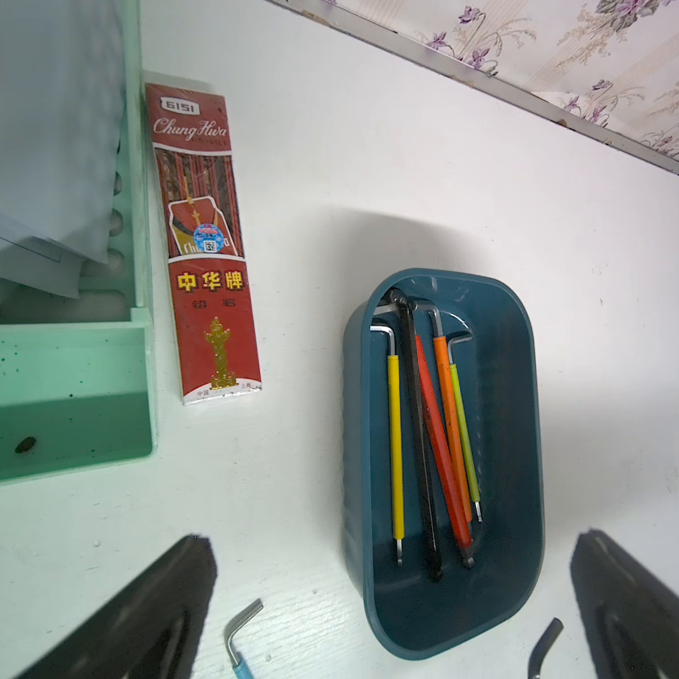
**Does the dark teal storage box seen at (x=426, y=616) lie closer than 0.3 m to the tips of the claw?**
Yes.

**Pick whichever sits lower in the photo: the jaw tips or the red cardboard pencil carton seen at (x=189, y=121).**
The jaw tips.

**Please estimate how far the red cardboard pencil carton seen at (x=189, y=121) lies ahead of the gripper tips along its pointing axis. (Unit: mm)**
224

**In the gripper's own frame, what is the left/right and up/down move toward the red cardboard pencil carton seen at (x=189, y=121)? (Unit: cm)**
14 left / 9 up

